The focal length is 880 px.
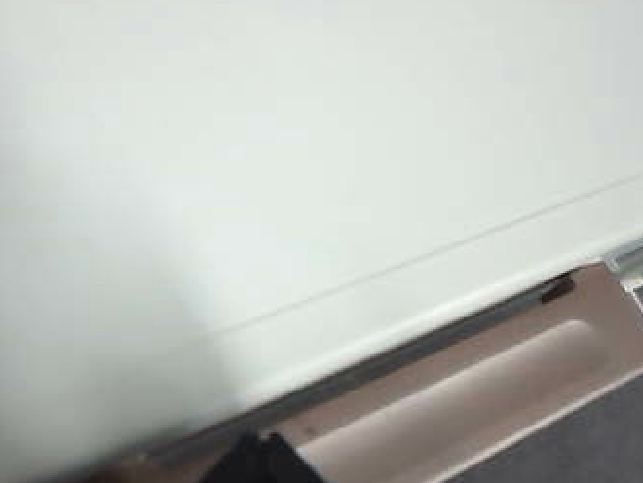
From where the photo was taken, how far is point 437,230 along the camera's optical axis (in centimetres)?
18.0

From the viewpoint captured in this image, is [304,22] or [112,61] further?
[304,22]

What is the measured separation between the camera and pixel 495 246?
0.184 meters

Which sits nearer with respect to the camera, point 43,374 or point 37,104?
point 43,374

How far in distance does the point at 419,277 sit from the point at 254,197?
3.6 cm

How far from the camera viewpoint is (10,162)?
0.497ft

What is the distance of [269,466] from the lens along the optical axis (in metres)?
0.116

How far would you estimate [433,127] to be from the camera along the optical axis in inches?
7.59

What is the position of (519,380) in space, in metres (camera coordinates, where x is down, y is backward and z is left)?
(0.028, -0.181, -0.040)

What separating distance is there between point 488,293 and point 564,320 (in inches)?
0.99

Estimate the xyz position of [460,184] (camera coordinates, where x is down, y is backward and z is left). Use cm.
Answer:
(-1.2, -18.8, -2.9)

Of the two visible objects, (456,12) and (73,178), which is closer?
(73,178)

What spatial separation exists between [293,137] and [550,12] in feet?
0.278

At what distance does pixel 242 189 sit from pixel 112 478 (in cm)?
5.8

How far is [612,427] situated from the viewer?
0.435m

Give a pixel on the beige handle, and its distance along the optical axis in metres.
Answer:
[480, 402], 0.175 metres

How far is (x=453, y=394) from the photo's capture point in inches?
6.82

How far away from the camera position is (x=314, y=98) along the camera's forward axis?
184 mm
